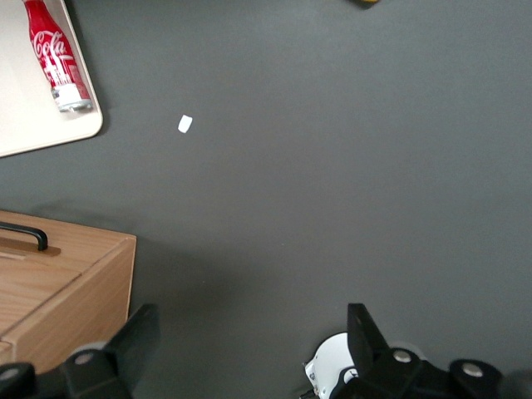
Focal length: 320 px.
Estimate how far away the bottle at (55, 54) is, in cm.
49.4
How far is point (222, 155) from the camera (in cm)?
58.3
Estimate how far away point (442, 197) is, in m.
0.608
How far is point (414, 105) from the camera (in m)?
0.566
